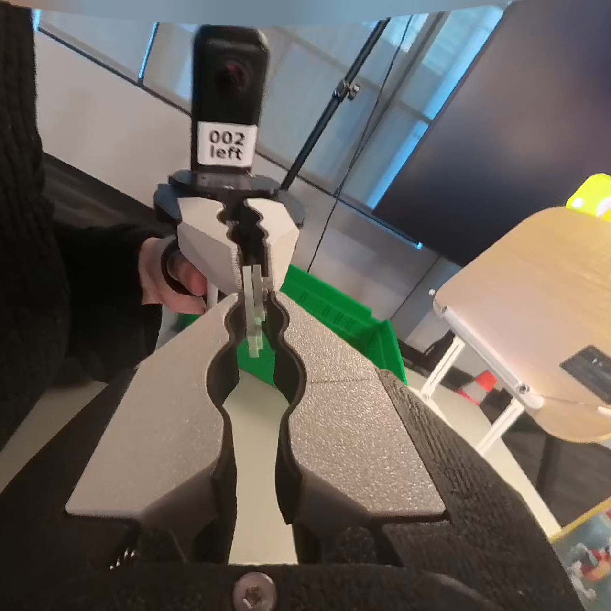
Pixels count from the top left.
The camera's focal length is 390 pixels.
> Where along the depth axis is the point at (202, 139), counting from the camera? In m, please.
0.260 meters.
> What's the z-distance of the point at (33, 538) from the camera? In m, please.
0.053 meters.
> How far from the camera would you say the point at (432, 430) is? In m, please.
0.082 meters.
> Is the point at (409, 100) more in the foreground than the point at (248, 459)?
No.
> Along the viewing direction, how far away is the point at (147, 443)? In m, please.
0.071 meters.
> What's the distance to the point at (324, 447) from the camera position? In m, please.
0.075 meters.
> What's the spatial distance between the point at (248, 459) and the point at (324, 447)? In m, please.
0.336 meters.
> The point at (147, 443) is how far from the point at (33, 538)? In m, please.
0.023 meters.
